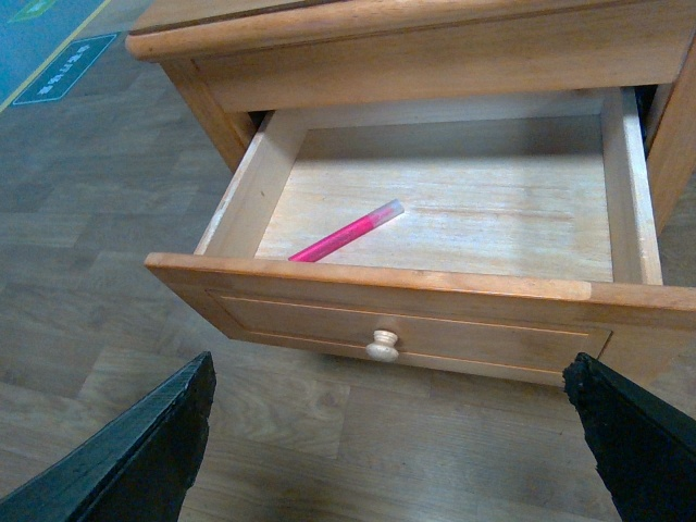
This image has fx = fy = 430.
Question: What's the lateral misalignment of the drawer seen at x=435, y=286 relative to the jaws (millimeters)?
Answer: About 43 mm right, I think.

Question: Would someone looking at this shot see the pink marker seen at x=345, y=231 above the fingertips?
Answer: Yes.

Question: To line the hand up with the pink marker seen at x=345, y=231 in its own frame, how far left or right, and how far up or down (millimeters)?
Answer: Move 13 mm left and 112 mm down.

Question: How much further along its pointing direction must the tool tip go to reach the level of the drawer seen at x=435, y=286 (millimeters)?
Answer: 141 mm forward.

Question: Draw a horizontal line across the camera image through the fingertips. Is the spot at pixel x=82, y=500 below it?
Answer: Yes.

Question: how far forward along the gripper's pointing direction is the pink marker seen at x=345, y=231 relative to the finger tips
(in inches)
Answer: 12.1 in in the pointing direction.

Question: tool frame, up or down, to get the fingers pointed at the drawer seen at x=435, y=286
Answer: The gripper should go down.

